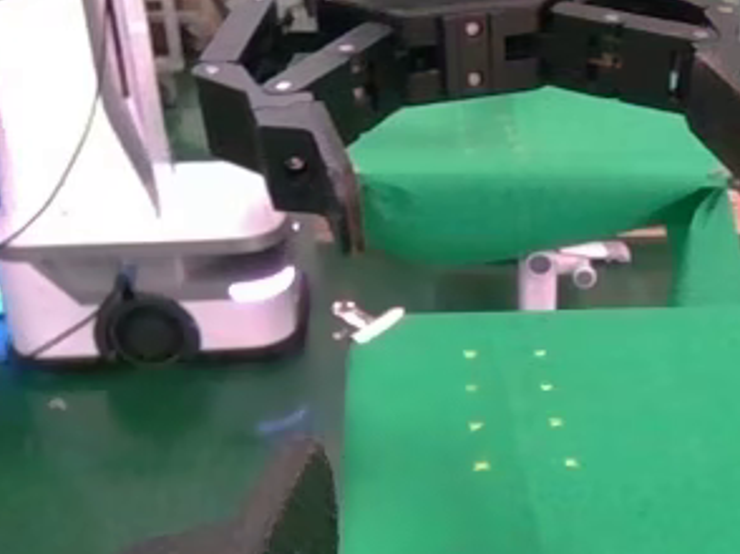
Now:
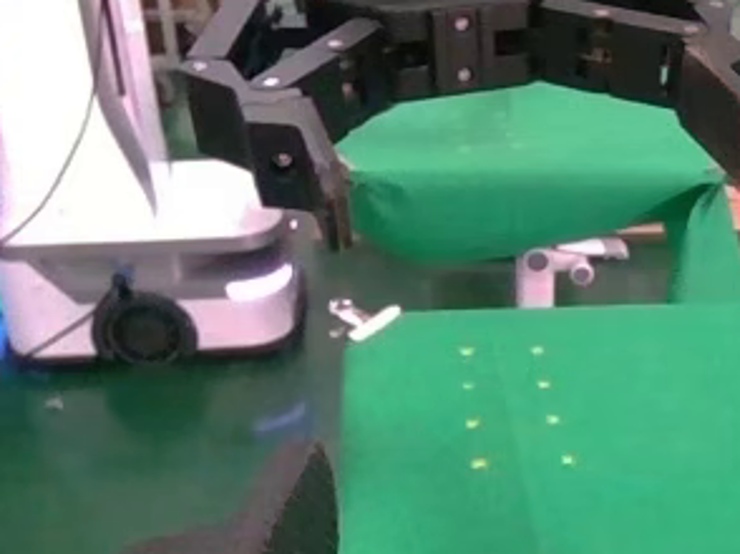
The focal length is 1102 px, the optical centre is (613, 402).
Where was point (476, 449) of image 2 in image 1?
[480, 451]
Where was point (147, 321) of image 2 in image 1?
[150, 322]
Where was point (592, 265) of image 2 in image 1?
[594, 268]
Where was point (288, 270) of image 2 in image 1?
[290, 272]
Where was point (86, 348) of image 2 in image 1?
[89, 349]
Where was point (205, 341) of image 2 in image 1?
[207, 342]
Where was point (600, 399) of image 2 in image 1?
[603, 401]
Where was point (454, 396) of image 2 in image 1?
[457, 398]
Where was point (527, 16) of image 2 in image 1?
[537, 21]
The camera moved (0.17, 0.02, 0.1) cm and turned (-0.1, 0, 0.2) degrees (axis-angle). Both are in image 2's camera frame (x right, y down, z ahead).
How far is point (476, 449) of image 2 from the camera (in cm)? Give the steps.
Match in image 1: (480, 451)
Lens distortion: small
With the camera's turn undone = (480, 451) rotated by (0.1, 0, -0.2) degrees = (480, 450)
Parallax in x = 480 - 476 = 4 px, too small to triangulate
Depth by eye ≈ 91.5 cm
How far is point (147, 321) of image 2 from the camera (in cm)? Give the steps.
Match in image 1: (150, 322)
Lens distortion: small
With the camera's turn undone = (150, 322) rotated by (0.1, 0, -0.2) degrees = (150, 322)
Parallax in x = 150 - 147 = 3 px, too small to triangulate
Depth by eye ≈ 184.4 cm
